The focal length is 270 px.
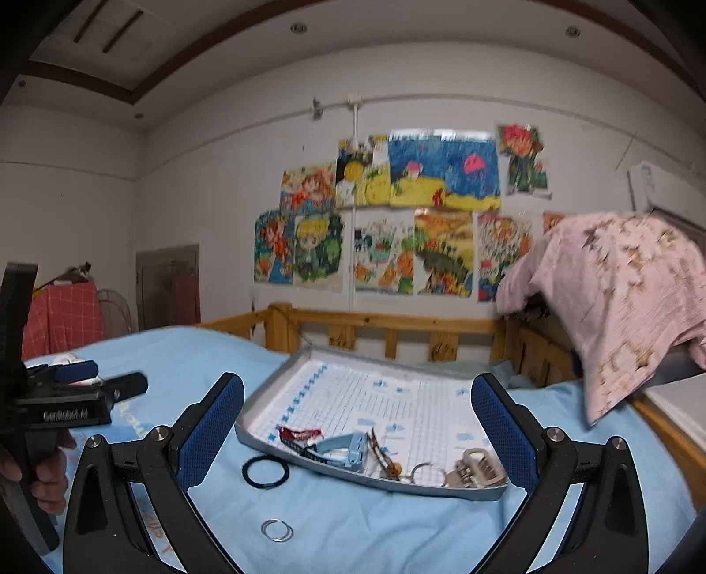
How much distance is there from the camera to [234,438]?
310 mm

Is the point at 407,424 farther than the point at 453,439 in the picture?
Yes

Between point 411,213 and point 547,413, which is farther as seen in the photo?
point 411,213

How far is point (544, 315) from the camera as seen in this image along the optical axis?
2.343 feet

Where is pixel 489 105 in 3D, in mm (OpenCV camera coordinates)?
(643, -924, 943)

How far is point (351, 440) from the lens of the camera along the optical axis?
0.984 feet

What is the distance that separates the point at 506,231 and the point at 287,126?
123.5 centimetres

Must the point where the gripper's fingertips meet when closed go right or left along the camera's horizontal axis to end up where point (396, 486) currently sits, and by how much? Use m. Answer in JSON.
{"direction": "right", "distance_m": 0.044}

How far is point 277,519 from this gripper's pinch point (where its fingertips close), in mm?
227

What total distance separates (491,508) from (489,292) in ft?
3.23

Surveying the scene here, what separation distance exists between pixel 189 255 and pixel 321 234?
96.7 cm

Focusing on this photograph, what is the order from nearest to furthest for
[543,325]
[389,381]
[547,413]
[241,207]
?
[547,413] < [389,381] < [543,325] < [241,207]

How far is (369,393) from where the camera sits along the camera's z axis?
42.7cm

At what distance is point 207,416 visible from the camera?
2.93 inches

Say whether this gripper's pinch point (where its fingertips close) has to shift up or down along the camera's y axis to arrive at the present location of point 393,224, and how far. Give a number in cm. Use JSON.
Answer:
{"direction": "up", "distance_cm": 35.8}

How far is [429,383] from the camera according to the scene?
17.99 inches

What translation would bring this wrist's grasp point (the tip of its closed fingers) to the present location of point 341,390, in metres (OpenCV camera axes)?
(-0.024, 0.113, 0.298)

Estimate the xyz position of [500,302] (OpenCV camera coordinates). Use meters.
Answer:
(0.543, 0.015, 0.917)

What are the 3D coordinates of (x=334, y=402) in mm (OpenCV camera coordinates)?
(-32, 160, 394)

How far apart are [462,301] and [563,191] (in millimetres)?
727

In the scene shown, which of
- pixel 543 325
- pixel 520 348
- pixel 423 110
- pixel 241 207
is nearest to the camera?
pixel 543 325

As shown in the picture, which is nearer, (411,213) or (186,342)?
(186,342)

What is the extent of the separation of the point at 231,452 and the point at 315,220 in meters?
1.11

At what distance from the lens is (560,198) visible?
904mm

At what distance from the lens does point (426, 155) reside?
1067 millimetres

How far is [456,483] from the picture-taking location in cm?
24.5

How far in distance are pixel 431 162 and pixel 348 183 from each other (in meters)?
0.39
